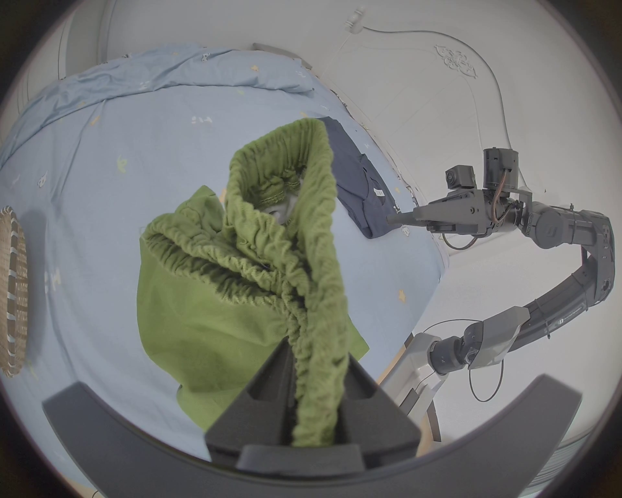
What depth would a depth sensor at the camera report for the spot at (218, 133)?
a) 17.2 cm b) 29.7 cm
b
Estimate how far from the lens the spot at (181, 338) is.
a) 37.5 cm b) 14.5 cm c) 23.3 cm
b
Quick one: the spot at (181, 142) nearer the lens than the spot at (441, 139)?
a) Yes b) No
a
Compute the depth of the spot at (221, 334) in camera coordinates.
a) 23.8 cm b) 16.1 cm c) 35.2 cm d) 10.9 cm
b
